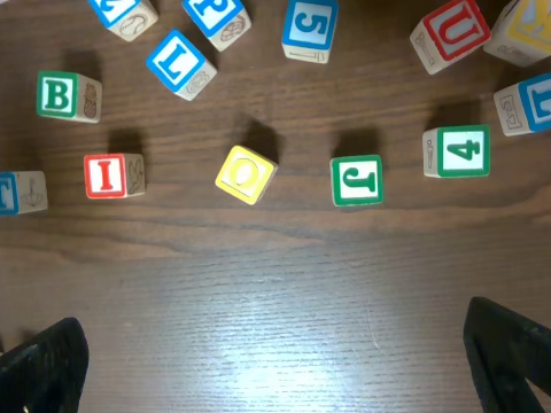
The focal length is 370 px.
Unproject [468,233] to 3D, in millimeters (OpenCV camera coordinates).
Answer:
(131, 18, 256)

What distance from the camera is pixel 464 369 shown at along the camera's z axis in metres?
0.267

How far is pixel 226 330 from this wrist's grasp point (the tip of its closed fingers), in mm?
201

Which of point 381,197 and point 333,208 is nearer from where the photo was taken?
point 381,197

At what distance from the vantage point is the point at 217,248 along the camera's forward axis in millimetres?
277

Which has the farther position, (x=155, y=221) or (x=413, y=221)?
(x=155, y=221)

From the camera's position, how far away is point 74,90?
243 mm

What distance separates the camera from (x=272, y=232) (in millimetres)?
271

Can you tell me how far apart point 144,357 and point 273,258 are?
0.440 ft

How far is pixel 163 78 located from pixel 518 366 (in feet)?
0.755

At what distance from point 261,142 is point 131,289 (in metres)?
0.153

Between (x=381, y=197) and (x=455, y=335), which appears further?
(x=455, y=335)

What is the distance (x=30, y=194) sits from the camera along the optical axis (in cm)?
26.9

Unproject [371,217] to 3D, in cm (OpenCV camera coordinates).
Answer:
(6.7, 0.8, 26.2)

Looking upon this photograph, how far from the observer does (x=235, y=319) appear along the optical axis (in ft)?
0.924

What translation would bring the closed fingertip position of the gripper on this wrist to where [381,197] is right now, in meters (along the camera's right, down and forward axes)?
(0.068, -0.040, 0.135)

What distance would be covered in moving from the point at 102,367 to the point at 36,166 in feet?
0.559

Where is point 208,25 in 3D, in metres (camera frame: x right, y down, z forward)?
(-0.042, -0.112, 0.229)

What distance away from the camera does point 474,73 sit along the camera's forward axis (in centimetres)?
24.4

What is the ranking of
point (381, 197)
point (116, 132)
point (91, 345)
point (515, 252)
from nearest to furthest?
1. point (381, 197)
2. point (515, 252)
3. point (116, 132)
4. point (91, 345)

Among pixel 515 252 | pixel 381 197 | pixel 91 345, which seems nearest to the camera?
pixel 381 197

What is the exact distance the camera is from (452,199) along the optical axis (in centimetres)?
25.4

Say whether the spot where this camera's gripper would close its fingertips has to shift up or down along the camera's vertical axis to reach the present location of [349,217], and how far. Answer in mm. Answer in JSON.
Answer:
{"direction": "up", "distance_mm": 27}

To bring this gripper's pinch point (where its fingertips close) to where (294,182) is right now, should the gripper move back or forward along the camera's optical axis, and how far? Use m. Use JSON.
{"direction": "forward", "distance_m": 0.170}

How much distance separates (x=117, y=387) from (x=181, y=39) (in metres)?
0.271

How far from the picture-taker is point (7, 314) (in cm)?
30.3

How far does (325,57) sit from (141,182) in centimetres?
15.5
